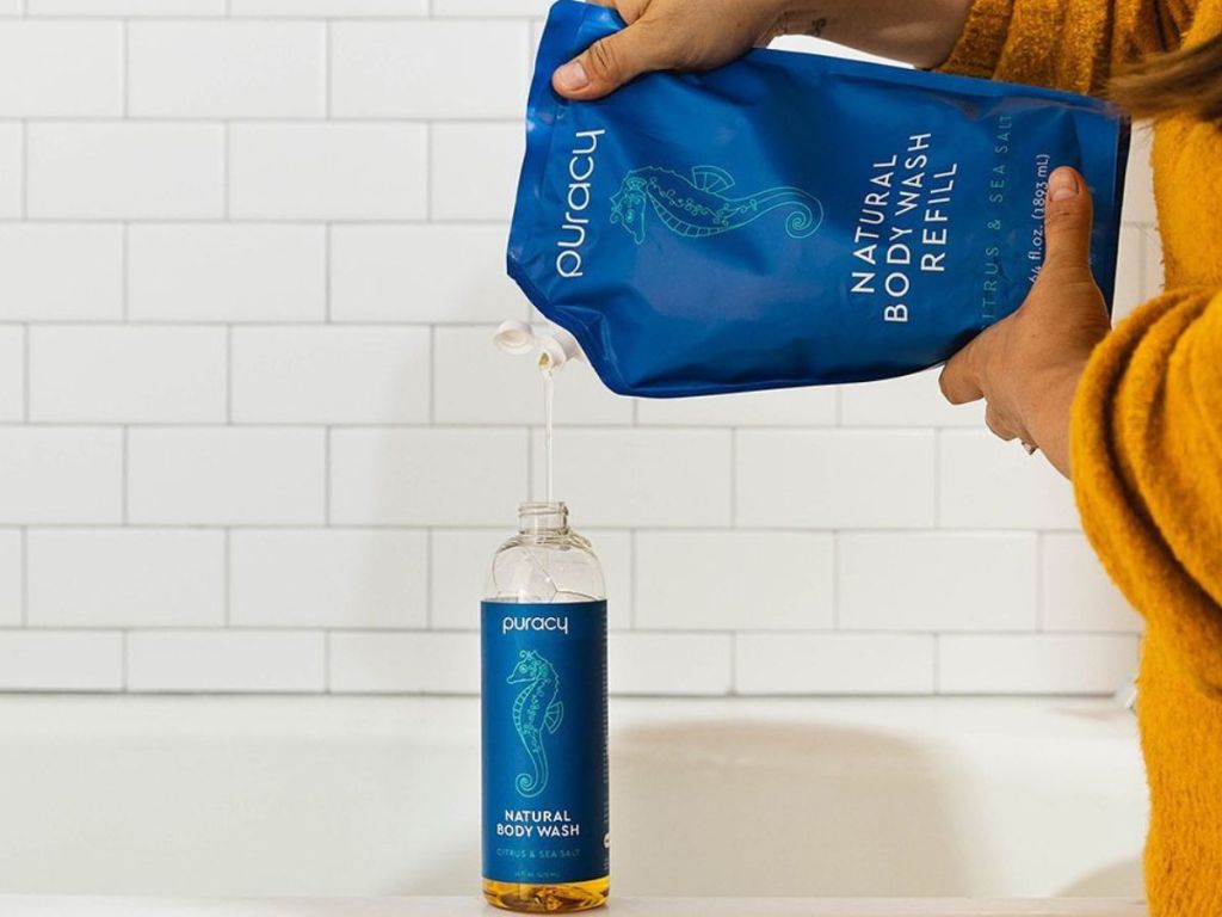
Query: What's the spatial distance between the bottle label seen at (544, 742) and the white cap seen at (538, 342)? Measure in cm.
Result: Around 19.1 cm.
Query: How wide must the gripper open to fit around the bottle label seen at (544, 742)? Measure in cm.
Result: Around 5.6 cm.
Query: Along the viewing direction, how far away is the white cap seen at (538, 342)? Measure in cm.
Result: Around 106.1 cm.
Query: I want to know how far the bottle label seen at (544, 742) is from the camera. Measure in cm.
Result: Around 102.7 cm.
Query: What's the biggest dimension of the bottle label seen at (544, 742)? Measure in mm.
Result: Around 130 mm.
